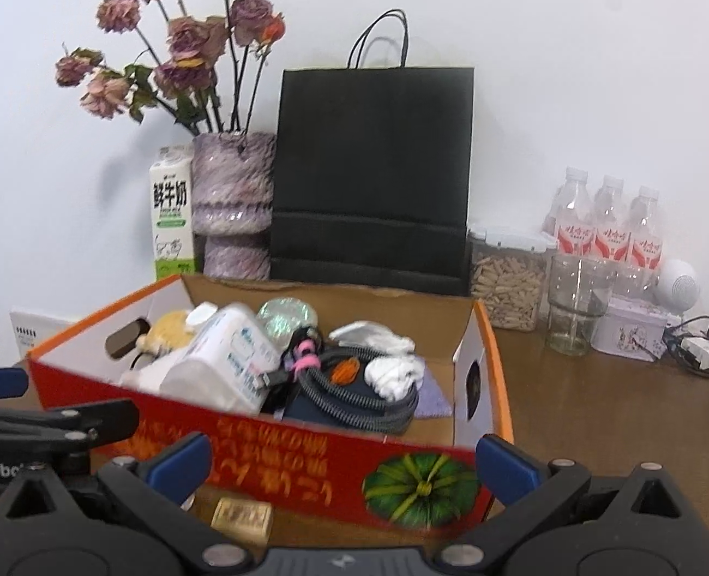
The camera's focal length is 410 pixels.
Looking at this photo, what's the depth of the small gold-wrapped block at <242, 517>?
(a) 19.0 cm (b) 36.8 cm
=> (a)
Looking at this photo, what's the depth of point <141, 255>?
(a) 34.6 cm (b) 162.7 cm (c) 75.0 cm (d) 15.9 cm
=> (c)
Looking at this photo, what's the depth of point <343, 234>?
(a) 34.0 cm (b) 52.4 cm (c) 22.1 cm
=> (b)
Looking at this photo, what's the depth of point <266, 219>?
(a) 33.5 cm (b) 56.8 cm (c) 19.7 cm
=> (b)
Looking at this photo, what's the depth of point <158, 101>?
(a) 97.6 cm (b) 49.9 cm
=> (b)
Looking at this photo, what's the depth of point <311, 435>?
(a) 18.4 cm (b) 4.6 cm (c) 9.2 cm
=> (a)
